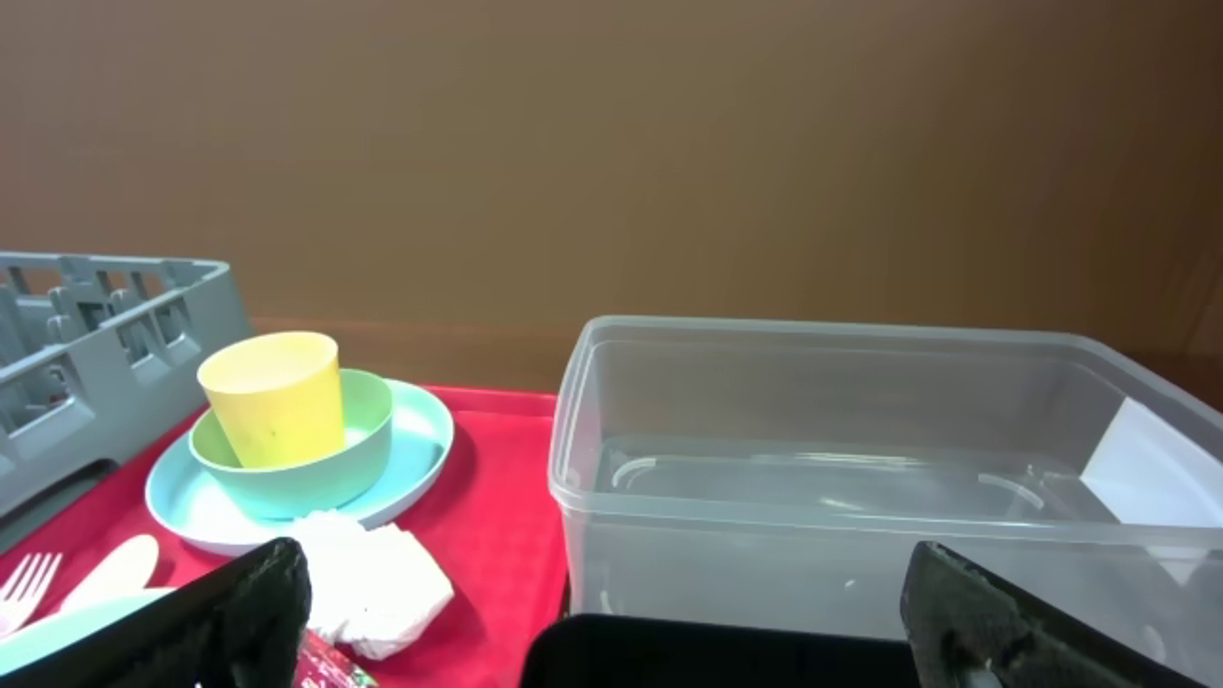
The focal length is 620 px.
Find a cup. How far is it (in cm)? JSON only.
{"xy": [270, 379], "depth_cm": 35.5}
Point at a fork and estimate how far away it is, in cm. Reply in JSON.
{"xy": [35, 574], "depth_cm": 32.5}
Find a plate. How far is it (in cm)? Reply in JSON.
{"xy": [188, 503], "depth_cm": 36.7}
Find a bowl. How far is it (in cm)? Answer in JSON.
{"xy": [287, 490], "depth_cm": 34.3}
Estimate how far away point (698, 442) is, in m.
0.428
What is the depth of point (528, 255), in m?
0.612
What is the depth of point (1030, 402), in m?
0.393
